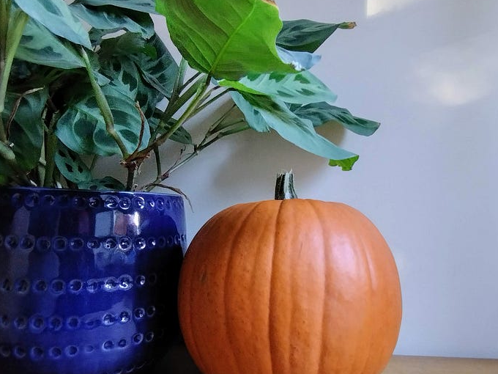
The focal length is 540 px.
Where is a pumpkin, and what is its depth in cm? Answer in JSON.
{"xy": [288, 301], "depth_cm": 38.5}
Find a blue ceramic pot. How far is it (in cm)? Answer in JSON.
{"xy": [71, 286], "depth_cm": 39.3}
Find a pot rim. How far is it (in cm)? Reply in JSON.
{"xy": [75, 190], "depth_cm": 40.4}
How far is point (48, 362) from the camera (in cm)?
38.9
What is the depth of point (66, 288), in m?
0.392
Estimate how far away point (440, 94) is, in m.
0.562
